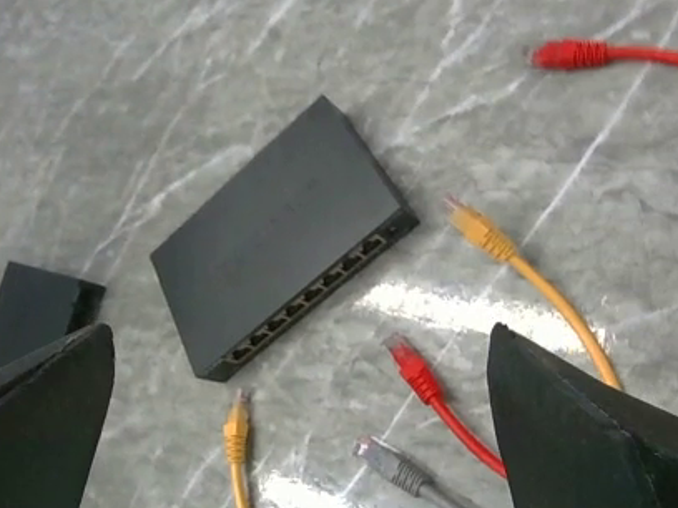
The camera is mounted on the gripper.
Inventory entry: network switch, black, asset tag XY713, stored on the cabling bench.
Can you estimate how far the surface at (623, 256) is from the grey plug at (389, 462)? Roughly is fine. approx. 6 in
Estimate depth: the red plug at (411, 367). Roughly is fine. approx. 13 in
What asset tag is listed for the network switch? XY713
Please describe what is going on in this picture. A dark box with a row of ports along one edge lies on a grey marbled surface, with part of another dark box at the left. Red, orange and grey cables with plugs on their ends lie around it. Two dark gripper fingers reach in from the lower corners.
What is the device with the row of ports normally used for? Connecting devices on a wired network
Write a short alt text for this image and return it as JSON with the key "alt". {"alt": "Black network switch and colourful cables on a grey marbled surface, seen between two gripper fingers"}
